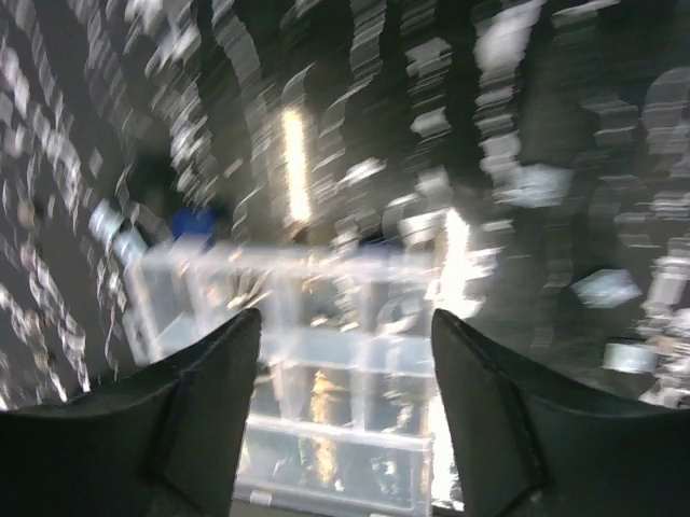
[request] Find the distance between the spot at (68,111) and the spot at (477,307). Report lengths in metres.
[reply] roughly 0.298 metres
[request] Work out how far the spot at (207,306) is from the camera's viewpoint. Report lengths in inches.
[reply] The camera is 12.6 inches from the spot at (207,306).
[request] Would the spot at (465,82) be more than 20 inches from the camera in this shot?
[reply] nope
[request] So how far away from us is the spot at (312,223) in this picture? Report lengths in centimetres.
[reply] Close to 27.3 centimetres.
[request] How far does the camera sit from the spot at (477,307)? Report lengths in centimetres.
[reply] 27.4 centimetres from the camera.
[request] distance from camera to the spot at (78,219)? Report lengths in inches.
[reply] 12.3 inches.
